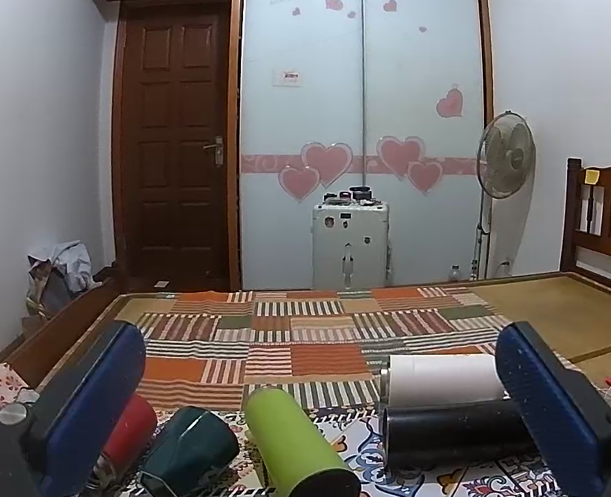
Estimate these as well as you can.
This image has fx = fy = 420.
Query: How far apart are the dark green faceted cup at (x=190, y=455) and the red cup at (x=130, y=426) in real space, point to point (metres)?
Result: Around 0.088 metres
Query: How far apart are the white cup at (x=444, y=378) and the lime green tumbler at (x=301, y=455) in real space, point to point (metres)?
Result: Around 0.183 metres
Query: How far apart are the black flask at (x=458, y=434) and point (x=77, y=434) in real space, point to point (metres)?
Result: Around 0.366 metres
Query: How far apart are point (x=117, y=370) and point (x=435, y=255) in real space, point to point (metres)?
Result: Around 2.481 metres
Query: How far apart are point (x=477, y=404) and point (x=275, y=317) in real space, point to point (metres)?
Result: Around 0.983 metres
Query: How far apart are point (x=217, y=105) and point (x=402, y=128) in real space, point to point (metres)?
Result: Around 1.278 metres
